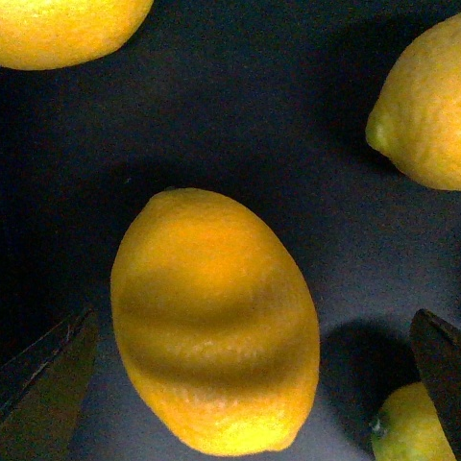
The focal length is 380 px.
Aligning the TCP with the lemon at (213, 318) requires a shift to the left.
